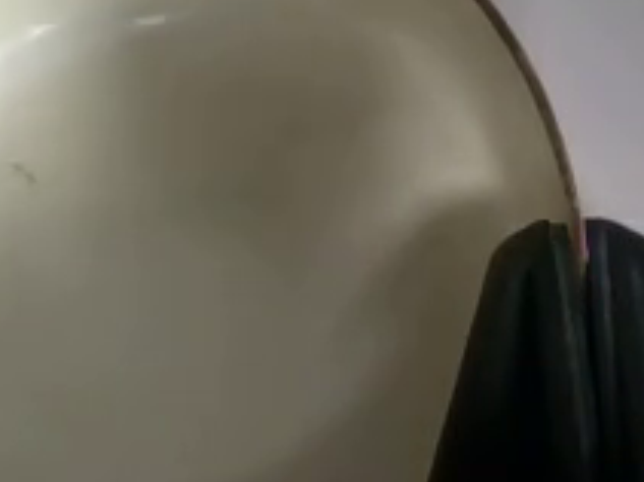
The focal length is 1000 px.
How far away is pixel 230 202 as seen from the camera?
18.3 centimetres

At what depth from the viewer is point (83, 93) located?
0.194 meters

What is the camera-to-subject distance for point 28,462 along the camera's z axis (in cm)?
18.4

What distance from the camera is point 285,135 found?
179mm

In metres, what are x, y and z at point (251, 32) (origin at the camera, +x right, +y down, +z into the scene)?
(-0.011, -0.036, 0.181)

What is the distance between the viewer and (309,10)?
6.85 inches

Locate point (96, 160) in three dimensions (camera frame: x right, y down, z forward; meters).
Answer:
(-0.040, -0.015, 0.193)

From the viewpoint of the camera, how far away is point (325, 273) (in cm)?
17.4

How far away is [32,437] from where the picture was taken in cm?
18.5

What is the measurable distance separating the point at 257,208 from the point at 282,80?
23mm

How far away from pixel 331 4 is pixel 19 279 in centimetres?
7.6

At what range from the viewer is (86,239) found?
0.629ft

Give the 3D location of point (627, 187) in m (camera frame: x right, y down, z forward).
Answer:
(0.054, -0.010, 0.170)

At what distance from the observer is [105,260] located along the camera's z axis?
0.190 m
